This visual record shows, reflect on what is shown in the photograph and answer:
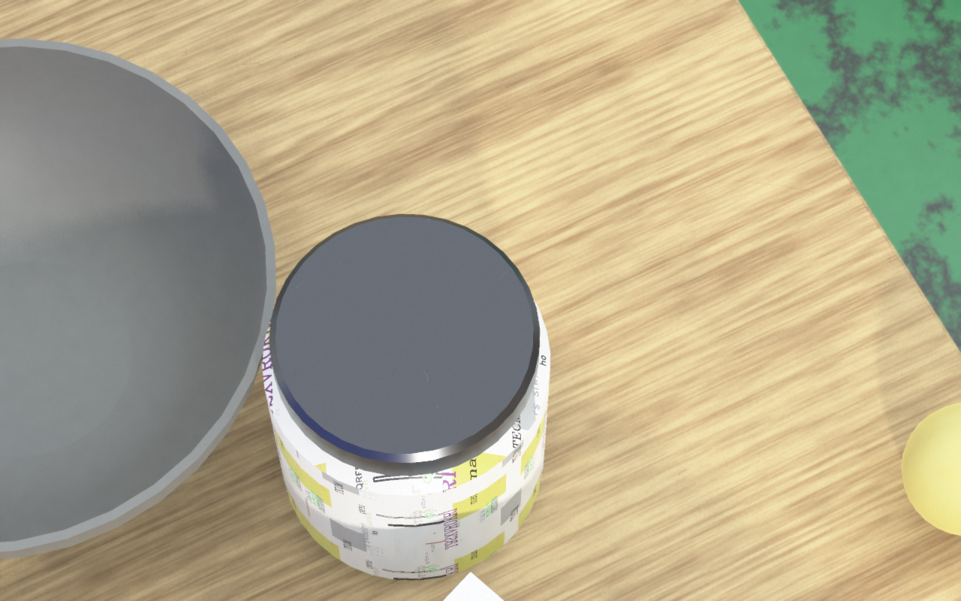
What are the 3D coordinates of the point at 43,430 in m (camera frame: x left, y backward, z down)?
(0.145, -0.812, 0.043)

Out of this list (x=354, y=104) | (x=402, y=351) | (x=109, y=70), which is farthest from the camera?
(x=354, y=104)

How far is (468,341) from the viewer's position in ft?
2.337

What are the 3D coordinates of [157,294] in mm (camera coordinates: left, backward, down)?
(109, -829, -2)

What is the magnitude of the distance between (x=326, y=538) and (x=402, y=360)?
0.307 ft

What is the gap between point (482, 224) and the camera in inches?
33.36

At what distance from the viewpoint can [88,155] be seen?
0.831 metres

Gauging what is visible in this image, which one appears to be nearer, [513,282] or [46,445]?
[513,282]

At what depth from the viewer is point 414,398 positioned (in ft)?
2.313

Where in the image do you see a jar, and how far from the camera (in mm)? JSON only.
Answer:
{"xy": [408, 395], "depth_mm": 705}

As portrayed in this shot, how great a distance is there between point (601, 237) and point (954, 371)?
128 millimetres

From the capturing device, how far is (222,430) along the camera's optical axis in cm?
75.1

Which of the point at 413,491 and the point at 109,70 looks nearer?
the point at 413,491

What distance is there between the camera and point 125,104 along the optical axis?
2.673 ft

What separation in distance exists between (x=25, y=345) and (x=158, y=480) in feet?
0.265

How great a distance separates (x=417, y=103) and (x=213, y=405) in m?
0.143

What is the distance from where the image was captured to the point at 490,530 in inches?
30.26

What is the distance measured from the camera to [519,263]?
0.841 m
